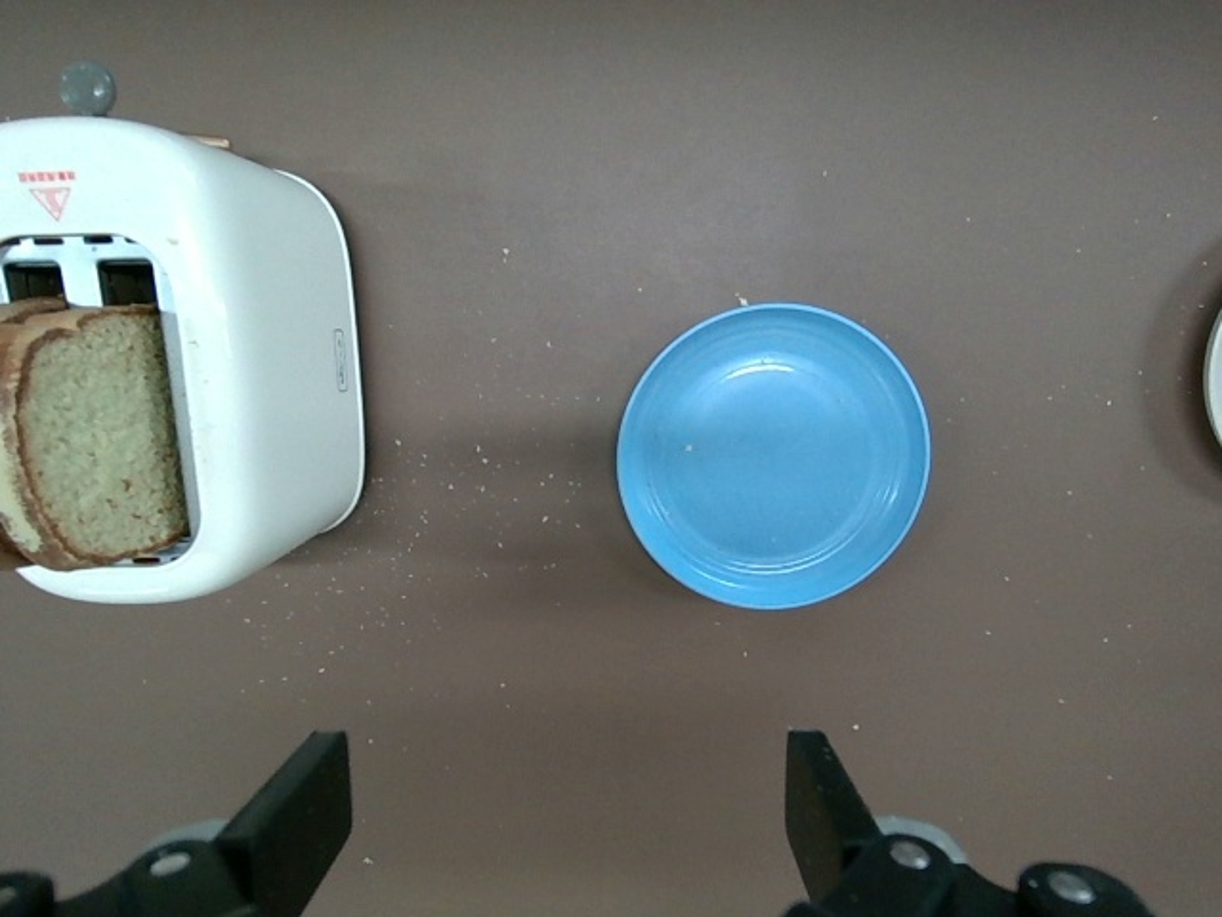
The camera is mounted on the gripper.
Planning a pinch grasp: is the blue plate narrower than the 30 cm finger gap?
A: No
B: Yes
B
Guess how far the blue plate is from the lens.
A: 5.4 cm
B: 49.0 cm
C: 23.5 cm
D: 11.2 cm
B
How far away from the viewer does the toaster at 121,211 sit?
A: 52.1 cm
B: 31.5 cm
B
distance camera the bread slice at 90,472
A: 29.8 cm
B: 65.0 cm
A
